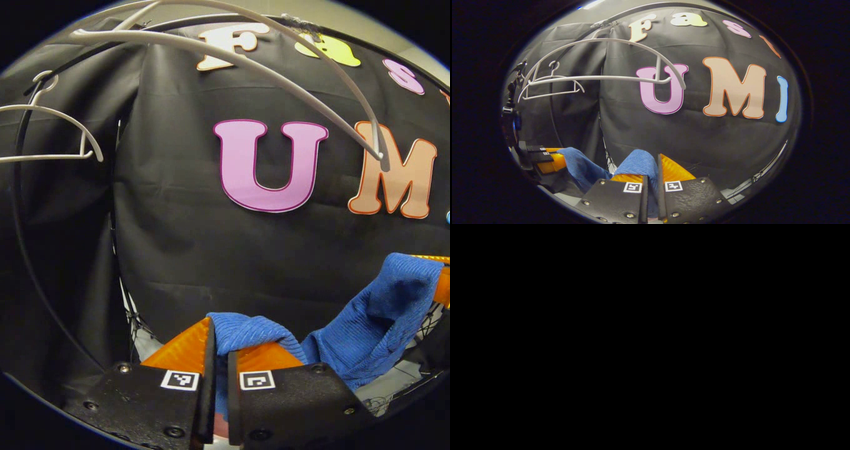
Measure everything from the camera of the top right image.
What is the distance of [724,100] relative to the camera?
0.332m

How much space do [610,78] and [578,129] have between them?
59.8 centimetres

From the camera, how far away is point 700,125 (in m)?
0.424

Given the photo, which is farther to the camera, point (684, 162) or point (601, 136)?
point (601, 136)

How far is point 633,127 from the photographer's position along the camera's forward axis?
60.3cm

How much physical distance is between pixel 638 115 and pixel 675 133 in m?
0.235

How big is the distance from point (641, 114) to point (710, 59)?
18.69 inches

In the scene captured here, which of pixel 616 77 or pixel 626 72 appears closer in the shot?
pixel 616 77

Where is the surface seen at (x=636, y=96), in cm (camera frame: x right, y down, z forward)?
(-8.9, -11.6, 55.1)

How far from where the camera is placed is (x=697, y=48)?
329 millimetres

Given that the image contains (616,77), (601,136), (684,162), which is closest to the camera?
(616,77)

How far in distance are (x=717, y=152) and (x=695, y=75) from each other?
439 mm

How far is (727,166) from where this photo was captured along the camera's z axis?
0.375 m

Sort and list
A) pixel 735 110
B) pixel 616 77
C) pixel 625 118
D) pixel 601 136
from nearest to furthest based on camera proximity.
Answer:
1. pixel 616 77
2. pixel 735 110
3. pixel 625 118
4. pixel 601 136

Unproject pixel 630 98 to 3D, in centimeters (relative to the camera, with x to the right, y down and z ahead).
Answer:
(-13.1, -11.2, 56.8)

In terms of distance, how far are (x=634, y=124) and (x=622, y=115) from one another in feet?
0.359

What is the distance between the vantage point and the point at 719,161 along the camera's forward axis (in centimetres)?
39.9

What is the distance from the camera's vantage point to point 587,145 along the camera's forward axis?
598 millimetres

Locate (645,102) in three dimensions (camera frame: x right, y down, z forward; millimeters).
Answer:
(-38, -79, 542)

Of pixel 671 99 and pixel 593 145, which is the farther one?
pixel 593 145

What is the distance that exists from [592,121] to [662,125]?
19.26 inches

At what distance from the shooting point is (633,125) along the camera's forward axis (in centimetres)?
60.0

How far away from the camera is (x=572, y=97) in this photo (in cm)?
45.6
